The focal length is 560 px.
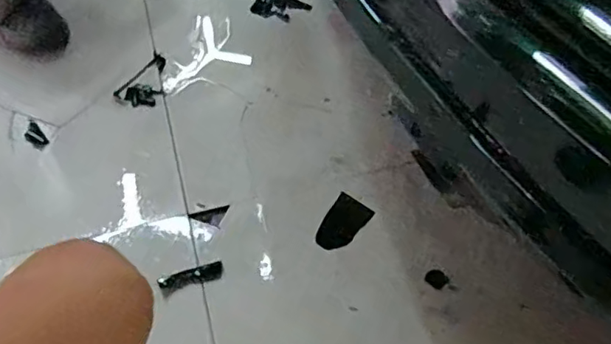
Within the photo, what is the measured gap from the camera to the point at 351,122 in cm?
109.2

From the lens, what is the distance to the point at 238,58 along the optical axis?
1143 mm

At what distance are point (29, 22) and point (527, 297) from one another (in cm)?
107.3

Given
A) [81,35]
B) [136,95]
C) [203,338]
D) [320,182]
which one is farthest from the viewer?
[81,35]

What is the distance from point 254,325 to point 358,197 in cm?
28.2

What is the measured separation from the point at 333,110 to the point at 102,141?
43.7 cm

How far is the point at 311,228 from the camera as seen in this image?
913 millimetres

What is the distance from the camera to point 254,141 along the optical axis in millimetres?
1072

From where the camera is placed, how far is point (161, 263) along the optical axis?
87.1 cm

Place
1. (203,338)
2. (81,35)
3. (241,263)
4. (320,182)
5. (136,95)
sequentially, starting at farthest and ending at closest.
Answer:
(81,35)
(136,95)
(320,182)
(241,263)
(203,338)

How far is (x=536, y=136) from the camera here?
57.9 centimetres

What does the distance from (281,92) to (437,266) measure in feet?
1.482

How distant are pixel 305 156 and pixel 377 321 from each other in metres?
0.387

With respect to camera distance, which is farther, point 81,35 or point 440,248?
point 81,35

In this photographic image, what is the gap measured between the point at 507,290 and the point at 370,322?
23.4 cm

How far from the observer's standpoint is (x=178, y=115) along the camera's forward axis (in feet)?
3.497

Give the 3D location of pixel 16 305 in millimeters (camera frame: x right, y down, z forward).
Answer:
(-171, 79, 332)

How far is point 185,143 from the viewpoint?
104.2cm

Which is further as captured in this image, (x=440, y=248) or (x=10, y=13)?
(x=10, y=13)

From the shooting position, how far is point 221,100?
108.7 cm

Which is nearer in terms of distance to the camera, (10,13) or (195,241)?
(195,241)

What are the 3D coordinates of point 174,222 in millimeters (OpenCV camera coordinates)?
(-215, 83, 920)

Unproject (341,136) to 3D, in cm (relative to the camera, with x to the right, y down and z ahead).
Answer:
(6.9, -6.8, 108.5)
